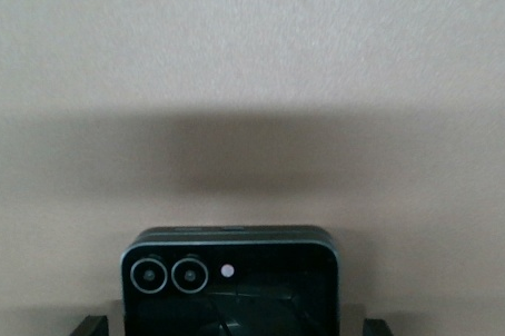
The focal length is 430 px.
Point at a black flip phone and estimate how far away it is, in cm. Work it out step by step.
Position in the image: (231, 307)
Edge pixels: (125, 326), (337, 326)
Size in the image = 337 - 125 = 212 px
Actual size ≈ 6.8 cm
Distance = focal length · actual size / size in the image = 430 · 6.8 / 212 = 13.8 cm
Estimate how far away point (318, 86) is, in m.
0.141
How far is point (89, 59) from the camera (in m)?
0.139
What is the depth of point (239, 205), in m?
0.148
